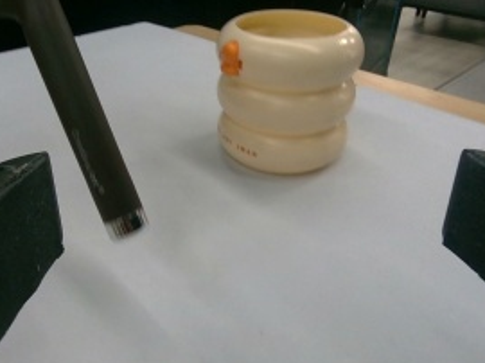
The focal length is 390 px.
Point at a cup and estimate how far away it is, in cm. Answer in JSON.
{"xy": [291, 51], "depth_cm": 23.6}
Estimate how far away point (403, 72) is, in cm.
243.1
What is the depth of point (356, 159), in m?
0.312
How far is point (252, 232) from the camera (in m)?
0.242
